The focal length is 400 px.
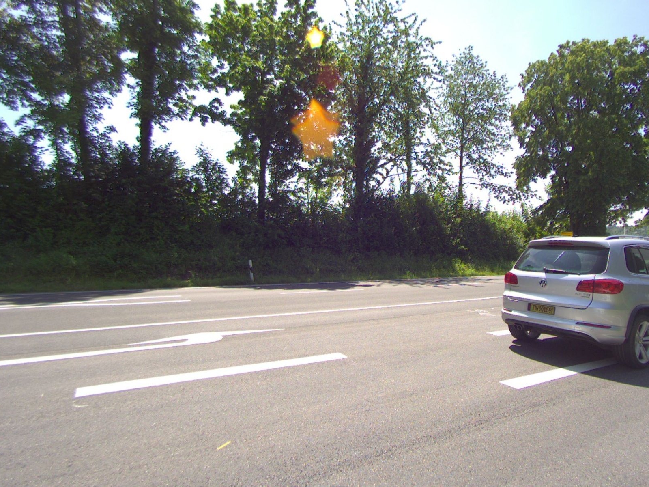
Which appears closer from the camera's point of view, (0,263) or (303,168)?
(0,263)

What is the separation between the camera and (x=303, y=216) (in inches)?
894

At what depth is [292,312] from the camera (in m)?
8.33

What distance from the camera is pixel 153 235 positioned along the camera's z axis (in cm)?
1831

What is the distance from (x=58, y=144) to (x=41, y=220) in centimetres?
383

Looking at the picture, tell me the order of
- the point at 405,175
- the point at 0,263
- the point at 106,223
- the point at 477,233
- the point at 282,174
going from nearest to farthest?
the point at 0,263
the point at 106,223
the point at 282,174
the point at 405,175
the point at 477,233

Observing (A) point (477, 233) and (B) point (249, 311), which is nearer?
(B) point (249, 311)

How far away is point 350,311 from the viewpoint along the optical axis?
8.83m

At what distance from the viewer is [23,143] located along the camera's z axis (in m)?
16.1

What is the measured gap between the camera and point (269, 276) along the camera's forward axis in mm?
16733

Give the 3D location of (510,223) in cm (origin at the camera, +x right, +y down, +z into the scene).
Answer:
(1542, -157, 3236)

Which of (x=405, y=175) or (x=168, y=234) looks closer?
(x=168, y=234)

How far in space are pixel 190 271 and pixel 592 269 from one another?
531 inches

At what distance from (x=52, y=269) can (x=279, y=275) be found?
8.32 meters

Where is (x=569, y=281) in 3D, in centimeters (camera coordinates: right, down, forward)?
(285, 42, 452)

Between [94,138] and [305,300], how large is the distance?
14.4 m

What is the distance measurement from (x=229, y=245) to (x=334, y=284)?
7376 millimetres

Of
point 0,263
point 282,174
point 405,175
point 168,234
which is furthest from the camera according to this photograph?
point 405,175

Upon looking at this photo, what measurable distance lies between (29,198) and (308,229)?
12346 mm

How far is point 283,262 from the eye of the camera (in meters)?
20.1

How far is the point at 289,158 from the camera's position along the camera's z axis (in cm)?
2415

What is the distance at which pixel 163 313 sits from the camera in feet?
25.9

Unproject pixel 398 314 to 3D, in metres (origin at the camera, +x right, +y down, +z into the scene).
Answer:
(1.54, 1.41, 8.17)
